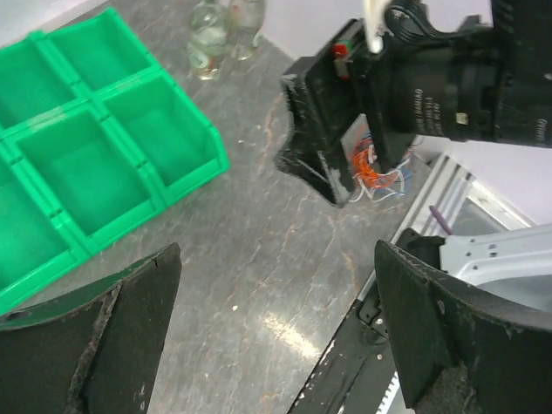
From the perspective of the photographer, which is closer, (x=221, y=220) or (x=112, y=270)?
(x=112, y=270)

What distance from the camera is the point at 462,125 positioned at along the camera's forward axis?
0.588 feet

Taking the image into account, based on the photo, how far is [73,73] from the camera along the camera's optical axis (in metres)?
0.500

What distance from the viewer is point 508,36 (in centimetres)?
13.6

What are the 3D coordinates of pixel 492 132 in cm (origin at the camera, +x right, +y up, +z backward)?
(11.1, 3.9, -17.2)

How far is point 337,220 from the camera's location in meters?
0.610

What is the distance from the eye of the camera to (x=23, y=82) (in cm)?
55.1

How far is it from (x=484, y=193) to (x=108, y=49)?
0.791m

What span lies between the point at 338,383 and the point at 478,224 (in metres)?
0.427

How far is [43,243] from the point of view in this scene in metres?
0.482

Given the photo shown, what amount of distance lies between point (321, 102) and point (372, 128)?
4.1 cm

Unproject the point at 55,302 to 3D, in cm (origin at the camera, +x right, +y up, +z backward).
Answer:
(-5.6, -2.4, -8.7)

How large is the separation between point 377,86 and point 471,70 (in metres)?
0.046

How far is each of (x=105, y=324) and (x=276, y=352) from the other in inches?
18.23

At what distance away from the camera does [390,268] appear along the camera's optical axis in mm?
129

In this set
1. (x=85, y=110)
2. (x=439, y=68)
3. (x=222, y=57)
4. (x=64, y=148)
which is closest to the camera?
(x=439, y=68)

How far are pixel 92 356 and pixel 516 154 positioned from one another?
75.6 centimetres

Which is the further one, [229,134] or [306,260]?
[229,134]

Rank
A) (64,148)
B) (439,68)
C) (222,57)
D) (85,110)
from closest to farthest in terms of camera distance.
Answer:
(439,68)
(85,110)
(64,148)
(222,57)

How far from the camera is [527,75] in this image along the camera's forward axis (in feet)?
0.473

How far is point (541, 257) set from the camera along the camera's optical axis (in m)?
0.363

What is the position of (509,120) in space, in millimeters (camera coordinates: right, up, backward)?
(113, 42, -161)
